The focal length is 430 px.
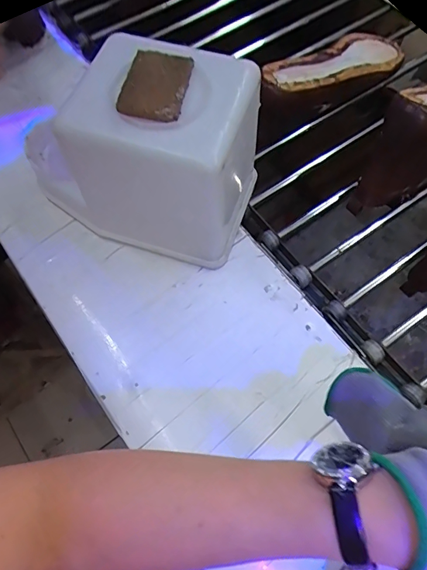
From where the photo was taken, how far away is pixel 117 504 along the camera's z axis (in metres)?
0.224

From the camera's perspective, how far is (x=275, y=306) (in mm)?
454

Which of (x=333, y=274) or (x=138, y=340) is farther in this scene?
(x=333, y=274)

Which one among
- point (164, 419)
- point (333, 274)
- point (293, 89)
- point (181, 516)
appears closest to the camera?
point (181, 516)

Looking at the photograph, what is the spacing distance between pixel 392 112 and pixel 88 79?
0.339 metres

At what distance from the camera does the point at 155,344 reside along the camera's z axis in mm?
437

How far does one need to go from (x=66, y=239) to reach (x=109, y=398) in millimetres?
195

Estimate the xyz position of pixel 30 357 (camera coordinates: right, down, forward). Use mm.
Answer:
(-489, 194, 1136)

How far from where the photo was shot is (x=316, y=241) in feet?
2.436

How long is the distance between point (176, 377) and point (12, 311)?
28.20 inches

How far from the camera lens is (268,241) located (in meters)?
0.528

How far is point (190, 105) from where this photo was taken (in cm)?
35.9

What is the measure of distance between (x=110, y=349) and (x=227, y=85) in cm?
27.7

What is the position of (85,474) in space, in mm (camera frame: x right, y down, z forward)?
(-73, 108, 243)

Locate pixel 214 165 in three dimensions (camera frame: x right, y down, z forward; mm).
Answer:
(1, -95, 338)

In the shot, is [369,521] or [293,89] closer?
[369,521]

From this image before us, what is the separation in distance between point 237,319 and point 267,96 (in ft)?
0.924

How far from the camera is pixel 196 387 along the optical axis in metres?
0.418

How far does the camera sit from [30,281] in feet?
1.581

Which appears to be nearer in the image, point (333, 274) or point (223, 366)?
point (223, 366)

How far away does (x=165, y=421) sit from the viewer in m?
0.406

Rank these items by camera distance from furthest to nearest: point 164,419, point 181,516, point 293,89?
point 293,89 > point 164,419 > point 181,516

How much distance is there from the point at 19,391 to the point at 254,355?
99.9 cm
